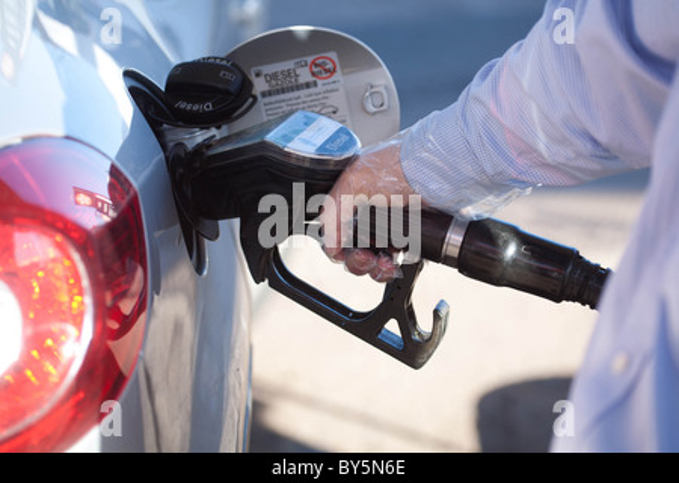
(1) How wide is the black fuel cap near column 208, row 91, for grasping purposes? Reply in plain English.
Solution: Side to side, the width of the black fuel cap near column 208, row 91 is about 69 mm.
